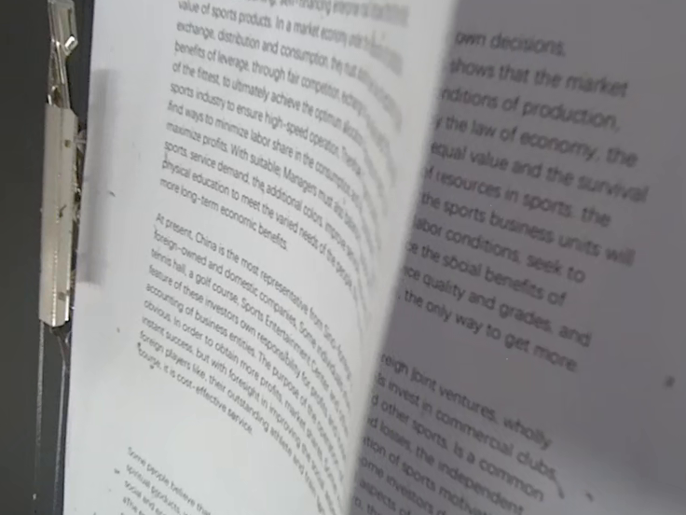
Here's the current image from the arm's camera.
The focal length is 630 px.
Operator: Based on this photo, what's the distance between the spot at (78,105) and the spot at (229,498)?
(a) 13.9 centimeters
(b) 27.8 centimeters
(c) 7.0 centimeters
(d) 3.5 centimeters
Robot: a
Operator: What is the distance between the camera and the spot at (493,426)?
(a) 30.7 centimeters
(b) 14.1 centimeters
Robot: b
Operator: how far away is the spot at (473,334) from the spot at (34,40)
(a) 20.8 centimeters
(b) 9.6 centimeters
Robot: a
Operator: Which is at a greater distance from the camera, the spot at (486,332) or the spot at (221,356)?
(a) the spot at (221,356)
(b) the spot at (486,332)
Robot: a
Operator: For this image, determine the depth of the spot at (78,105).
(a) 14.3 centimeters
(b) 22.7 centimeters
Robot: b
